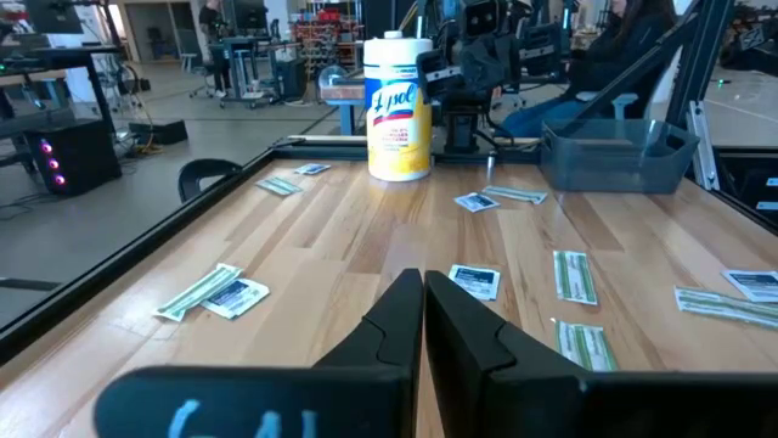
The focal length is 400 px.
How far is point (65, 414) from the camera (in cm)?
26.9
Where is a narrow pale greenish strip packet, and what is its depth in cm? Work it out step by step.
Pixel: (581, 344)
Edge pixels: (557, 343), (610, 351)
Span in the image = √((610 − 557)² + (351 − 343)²) = 54 px
Physical span ≈ 4.0 cm
Depth = focal length × physical span / span in the image = 400 × 4.0 / 54 = 29.6 cm
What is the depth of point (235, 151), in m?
3.115
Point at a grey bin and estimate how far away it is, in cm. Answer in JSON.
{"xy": [603, 156], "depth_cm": 55.4}
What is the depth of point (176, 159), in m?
3.452
